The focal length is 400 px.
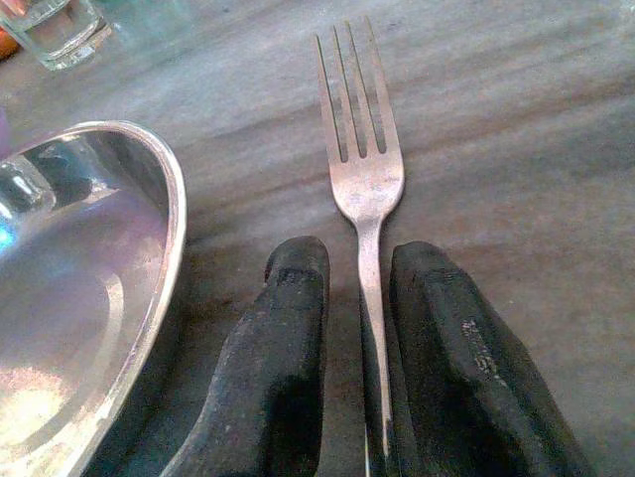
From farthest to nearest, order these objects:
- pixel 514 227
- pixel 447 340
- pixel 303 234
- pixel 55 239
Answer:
pixel 55 239
pixel 303 234
pixel 514 227
pixel 447 340

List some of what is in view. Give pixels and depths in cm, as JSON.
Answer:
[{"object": "steel fork", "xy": [361, 179], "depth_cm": 12.5}]

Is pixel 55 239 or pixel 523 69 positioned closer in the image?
pixel 523 69

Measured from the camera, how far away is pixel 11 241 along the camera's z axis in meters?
0.15

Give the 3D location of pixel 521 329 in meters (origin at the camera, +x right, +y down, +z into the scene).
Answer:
(0.040, 0.019, 0.078)

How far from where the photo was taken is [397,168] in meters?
0.12

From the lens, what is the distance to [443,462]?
6.1cm

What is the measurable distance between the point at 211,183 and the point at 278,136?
1.14 inches

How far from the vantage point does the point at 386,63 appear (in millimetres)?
146

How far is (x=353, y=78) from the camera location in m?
0.15

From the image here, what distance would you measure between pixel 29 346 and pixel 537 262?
152 mm

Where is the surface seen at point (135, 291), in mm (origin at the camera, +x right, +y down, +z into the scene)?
(-57, 18, 126)

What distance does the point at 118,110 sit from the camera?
0.21 m

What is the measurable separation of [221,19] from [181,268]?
178 mm

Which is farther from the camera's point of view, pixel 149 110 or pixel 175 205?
pixel 149 110

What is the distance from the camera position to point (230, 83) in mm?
180

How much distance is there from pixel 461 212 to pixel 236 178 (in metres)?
0.07

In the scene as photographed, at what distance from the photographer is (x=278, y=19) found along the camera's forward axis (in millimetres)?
202
